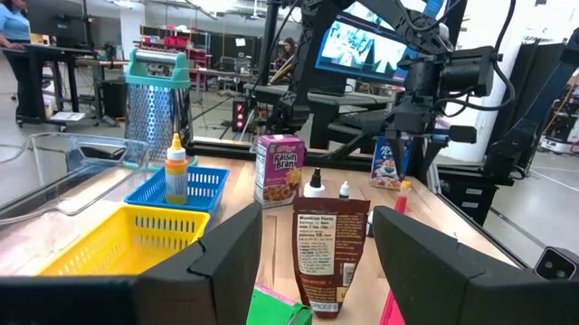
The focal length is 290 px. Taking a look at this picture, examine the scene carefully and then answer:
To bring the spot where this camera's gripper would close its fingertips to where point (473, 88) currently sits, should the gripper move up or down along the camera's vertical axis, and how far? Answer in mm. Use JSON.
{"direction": "up", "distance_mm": 137}

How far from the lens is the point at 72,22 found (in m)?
3.06

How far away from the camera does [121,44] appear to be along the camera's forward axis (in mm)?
3422

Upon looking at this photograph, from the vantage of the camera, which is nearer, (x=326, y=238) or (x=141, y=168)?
(x=326, y=238)

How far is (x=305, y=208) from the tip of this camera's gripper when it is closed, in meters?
0.18

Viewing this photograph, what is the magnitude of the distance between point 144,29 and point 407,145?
3.72 metres

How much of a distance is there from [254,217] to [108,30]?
418.2 centimetres

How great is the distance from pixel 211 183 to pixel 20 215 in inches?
10.94

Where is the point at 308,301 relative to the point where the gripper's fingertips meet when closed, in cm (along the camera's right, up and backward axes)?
(0.8, -13.1, -20.9)

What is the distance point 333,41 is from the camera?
970 mm

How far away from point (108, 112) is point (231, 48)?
5.443ft

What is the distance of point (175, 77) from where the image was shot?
2.126 feet

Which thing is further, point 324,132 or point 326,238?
point 324,132

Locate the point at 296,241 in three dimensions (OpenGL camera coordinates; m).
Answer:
(0.004, -0.077, -0.297)

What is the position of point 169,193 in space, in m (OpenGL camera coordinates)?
(-0.205, -0.048, -0.489)

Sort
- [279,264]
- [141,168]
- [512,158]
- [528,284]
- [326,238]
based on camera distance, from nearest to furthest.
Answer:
[528,284] → [326,238] → [279,264] → [141,168] → [512,158]

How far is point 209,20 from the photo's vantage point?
3534 millimetres

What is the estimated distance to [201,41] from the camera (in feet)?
11.77

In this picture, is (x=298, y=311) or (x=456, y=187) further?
(x=456, y=187)

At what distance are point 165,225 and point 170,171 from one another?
137 mm

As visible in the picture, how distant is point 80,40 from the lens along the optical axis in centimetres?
313.3

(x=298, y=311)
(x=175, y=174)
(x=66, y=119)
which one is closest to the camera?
(x=298, y=311)

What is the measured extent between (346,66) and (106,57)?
3.50 metres

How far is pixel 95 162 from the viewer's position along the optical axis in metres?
0.56

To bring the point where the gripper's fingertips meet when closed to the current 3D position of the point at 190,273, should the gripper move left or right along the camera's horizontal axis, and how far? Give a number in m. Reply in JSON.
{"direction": "left", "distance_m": 0.031}

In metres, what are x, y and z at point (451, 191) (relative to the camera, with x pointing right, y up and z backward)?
(0.487, -0.081, -0.888)

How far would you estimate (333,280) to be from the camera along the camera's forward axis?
307mm
